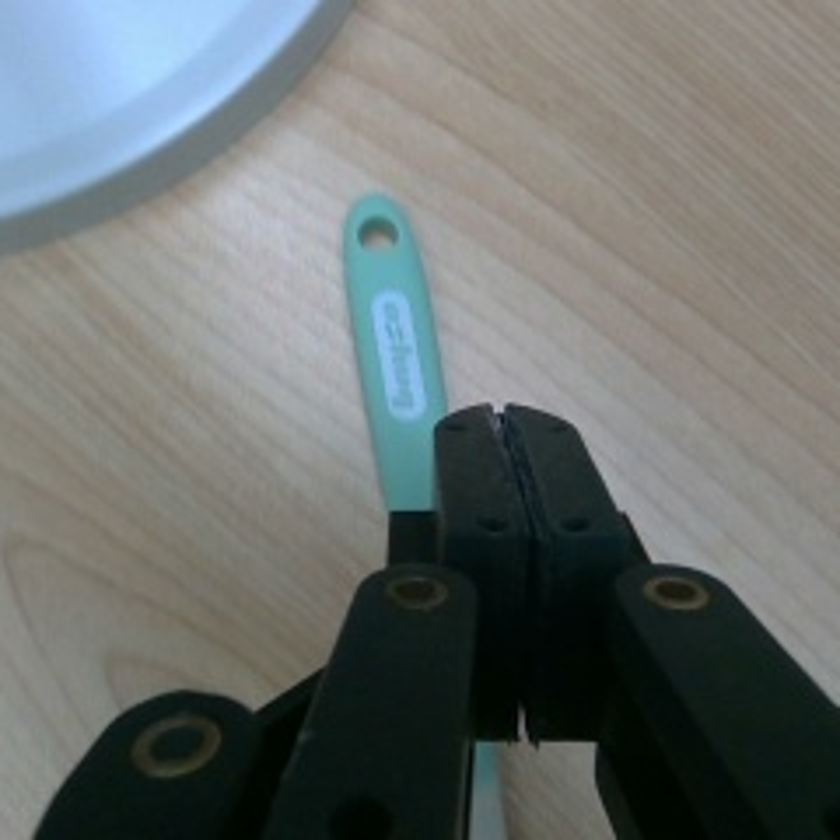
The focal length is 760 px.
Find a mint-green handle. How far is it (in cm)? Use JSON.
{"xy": [393, 337], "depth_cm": 14.2}
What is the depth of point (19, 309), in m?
0.145
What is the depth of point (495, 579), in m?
0.078
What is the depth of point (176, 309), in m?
0.146
